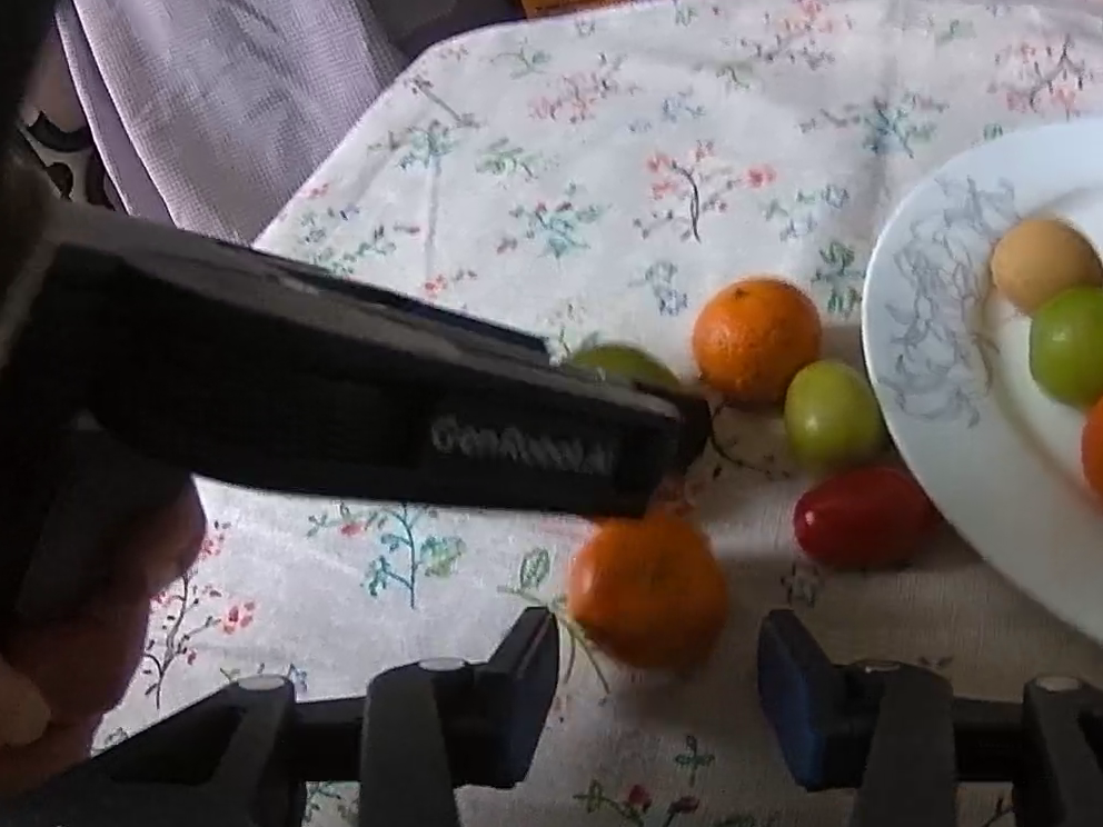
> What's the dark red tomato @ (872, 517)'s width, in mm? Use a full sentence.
Side to side, the width of the dark red tomato @ (872, 517) is about 22 mm.
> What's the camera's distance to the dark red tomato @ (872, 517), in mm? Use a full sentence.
The dark red tomato @ (872, 517) lies at roughly 170 mm from the camera.
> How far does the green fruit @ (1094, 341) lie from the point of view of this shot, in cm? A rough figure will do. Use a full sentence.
From the viewpoint of this photo, the green fruit @ (1094, 341) is 17 cm away.
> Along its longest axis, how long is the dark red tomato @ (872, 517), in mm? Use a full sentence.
Measured end to end, the dark red tomato @ (872, 517) is approximately 31 mm.
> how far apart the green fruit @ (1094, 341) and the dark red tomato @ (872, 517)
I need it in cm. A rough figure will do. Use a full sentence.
Measured in 3D, the distance from the green fruit @ (1094, 341) to the dark red tomato @ (872, 517) is 7 cm.
